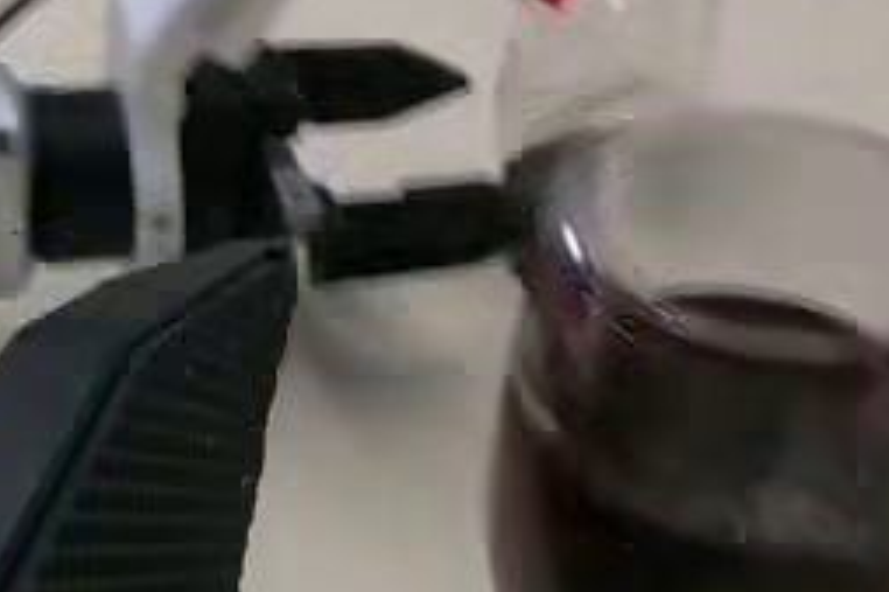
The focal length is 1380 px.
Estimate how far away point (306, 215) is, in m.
0.35
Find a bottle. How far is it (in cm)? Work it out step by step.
Position in the image: (614, 36)
Endpoints: (523, 7), (715, 7)
Apparent size = 715 − 523 = 192 px
Physical size ≈ 5.4 cm
Distance from the camera = focal length × physical size ÷ apparent size = 1380 × 5.4 ÷ 192 = 38.8 cm
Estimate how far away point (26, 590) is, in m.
0.06
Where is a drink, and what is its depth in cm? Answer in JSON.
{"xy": [740, 534], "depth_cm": 15.7}
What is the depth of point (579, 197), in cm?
17.9
